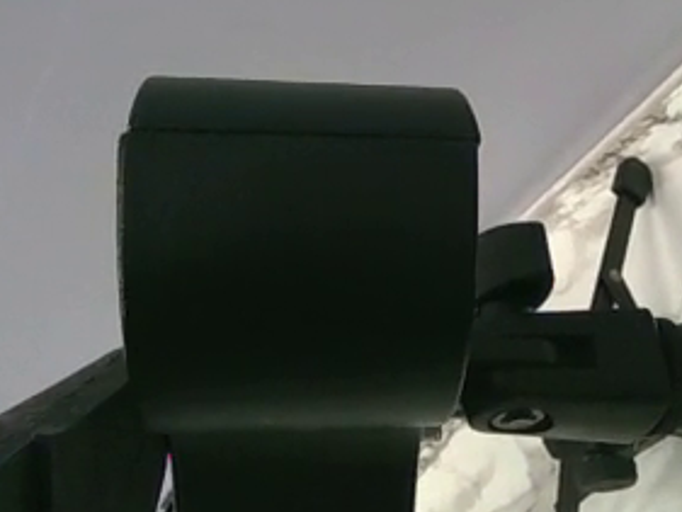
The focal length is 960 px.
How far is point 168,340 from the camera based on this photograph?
0.376 ft

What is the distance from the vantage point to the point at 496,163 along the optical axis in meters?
0.467

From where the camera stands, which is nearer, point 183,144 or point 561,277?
point 183,144

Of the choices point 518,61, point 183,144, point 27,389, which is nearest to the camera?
point 183,144

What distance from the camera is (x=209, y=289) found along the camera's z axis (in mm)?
113

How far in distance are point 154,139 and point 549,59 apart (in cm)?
32.2

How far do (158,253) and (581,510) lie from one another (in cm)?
34.8

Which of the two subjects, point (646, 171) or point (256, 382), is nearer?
point (256, 382)

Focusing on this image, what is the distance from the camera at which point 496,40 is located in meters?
0.391

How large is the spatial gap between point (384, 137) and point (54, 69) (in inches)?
12.08

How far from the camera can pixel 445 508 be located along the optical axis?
514 millimetres

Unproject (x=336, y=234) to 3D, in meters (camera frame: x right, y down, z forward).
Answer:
(0.000, -0.003, 0.112)

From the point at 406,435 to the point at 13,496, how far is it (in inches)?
1.92

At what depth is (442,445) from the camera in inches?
20.68

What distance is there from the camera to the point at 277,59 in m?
0.394

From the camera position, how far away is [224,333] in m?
0.114

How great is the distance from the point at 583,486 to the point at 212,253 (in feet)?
0.840

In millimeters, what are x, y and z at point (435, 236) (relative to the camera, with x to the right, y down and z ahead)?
(11, -2, 112)

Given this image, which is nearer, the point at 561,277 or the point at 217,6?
the point at 217,6

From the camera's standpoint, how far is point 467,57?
1.309 feet

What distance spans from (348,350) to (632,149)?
1.098 ft

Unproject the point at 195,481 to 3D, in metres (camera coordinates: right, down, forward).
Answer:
(-0.019, 0.030, 0.130)

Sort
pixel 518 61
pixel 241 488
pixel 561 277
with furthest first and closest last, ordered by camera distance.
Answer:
pixel 561 277
pixel 518 61
pixel 241 488
